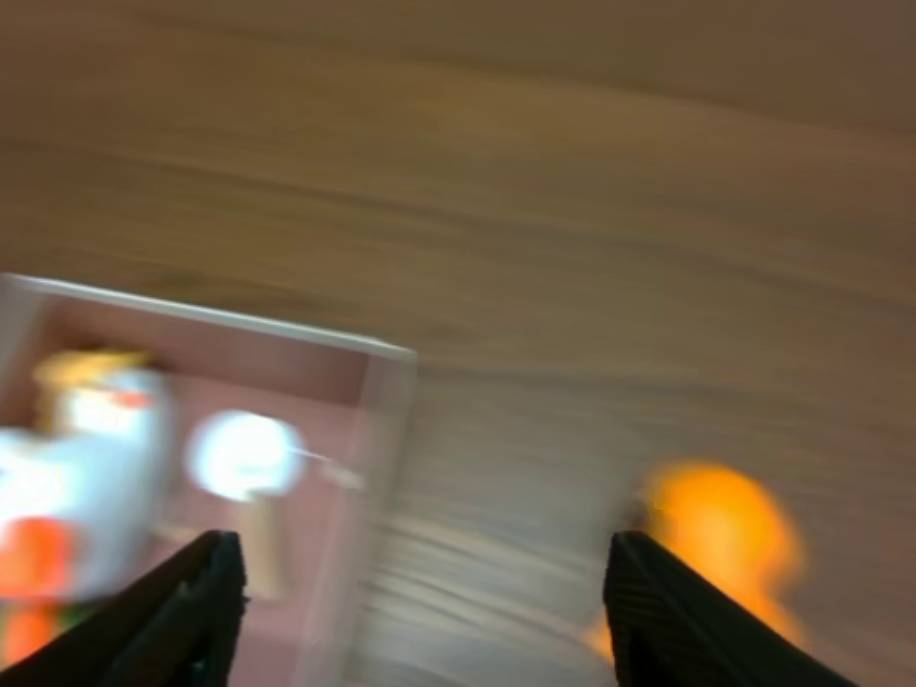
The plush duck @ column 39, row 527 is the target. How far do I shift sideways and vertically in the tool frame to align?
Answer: Shift 0.163 metres left and 0.113 metres down.
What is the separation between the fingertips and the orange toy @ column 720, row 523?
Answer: It's 0.233 metres.
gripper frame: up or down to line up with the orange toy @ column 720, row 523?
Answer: It's down in the gripper's frame.
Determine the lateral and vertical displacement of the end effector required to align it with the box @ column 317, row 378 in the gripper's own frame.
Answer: Move the gripper 0.054 metres left and 0.090 metres down.
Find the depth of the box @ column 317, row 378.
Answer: Estimated at 0.342 metres.
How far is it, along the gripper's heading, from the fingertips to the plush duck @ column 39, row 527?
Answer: Approximately 0.136 metres.
